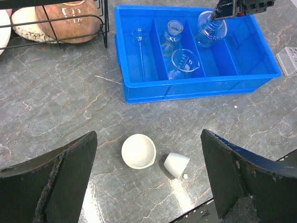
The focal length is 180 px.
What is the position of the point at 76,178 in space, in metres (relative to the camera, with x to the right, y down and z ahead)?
(-0.045, 0.040, 0.109)

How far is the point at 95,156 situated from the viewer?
34.6cm

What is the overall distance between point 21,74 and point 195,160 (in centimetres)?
40.6

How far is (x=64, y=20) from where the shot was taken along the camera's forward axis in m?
0.338

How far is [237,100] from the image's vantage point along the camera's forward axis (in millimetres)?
453

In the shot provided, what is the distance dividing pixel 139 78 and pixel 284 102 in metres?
0.392

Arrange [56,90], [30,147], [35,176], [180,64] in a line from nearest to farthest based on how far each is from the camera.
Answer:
1. [35,176]
2. [30,147]
3. [56,90]
4. [180,64]

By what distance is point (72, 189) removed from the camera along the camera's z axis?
10.4 centimetres

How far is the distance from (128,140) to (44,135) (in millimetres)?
161

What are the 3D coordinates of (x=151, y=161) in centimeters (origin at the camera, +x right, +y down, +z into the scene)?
(0.0, 9.2, 34.0)

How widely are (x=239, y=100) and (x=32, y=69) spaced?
484 millimetres

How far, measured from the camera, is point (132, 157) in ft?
1.120

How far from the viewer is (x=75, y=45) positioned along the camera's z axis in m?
0.424

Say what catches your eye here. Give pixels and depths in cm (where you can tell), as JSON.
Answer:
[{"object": "small white cup", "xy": [176, 165], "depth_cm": 33.0}, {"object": "smaller flask", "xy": [172, 39], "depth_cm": 40.8}, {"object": "white bowl", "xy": [138, 151], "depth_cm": 35.0}, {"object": "beaker", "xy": [184, 60]}]

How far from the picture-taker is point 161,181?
352 mm

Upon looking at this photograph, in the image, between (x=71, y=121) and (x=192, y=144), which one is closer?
(x=71, y=121)

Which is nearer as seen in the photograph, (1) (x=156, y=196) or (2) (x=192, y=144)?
(1) (x=156, y=196)

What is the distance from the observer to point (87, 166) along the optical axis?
12.8 cm
